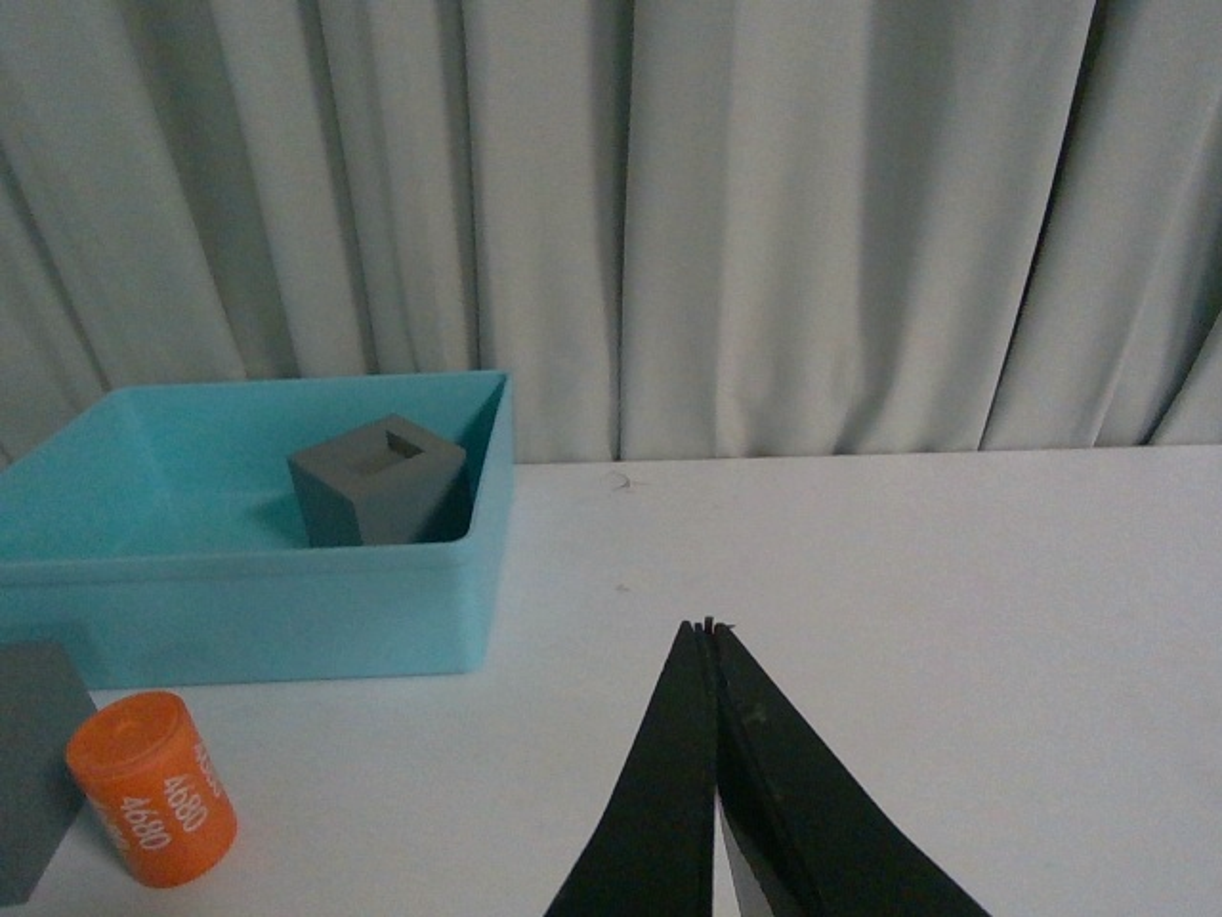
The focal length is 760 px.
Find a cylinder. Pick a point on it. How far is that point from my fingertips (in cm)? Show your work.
Where the fingertips would meet: at (671, 639), depth ≈ 10.0 cm
Cylinder: at (155, 788), depth ≈ 32.3 cm
Ahead = object depth - fingertip depth = 32.3 - 10.0 = 22.3 cm
Right of the fingertips ≈ -20.4 cm
Down from the fingertips ≈ 11.5 cm
Distance = √(ahead² + right² + down²) = √(22.3² + (-20.4)² + 11.5²) = 32.3 cm
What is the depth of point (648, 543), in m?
0.578
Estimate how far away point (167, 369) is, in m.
0.627
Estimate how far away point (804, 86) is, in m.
0.517
